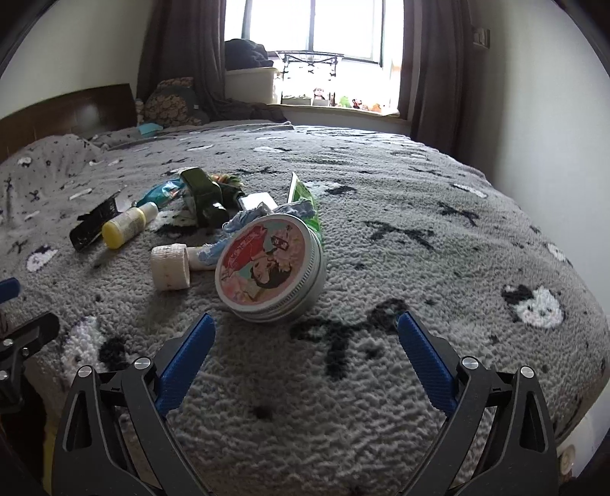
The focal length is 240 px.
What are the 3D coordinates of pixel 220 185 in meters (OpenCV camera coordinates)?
(-0.106, -0.084, 0.280)

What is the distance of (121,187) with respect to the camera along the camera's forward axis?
1.274 ft

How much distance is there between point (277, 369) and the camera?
115 millimetres

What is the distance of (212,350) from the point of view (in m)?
0.12

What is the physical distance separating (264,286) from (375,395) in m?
0.09

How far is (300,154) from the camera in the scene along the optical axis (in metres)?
0.52

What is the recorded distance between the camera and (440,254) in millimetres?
211

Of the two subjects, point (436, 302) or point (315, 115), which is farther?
point (315, 115)

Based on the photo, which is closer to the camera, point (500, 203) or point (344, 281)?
point (344, 281)

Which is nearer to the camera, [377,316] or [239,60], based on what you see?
[377,316]

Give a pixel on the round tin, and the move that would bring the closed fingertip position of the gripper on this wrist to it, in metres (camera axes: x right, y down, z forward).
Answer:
(269, 263), offset (-0.021, -0.029, 0.003)

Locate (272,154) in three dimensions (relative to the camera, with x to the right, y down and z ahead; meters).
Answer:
(-0.074, -0.227, 0.518)

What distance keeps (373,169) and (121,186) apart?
55.2cm

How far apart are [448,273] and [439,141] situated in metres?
1.64

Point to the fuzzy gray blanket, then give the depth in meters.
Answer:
[419, 237], 0.233 meters

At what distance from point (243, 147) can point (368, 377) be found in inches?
24.50

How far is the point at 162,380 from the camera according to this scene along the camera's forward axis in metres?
0.06

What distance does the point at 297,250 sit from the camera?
0.424 ft

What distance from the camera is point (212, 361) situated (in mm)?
114
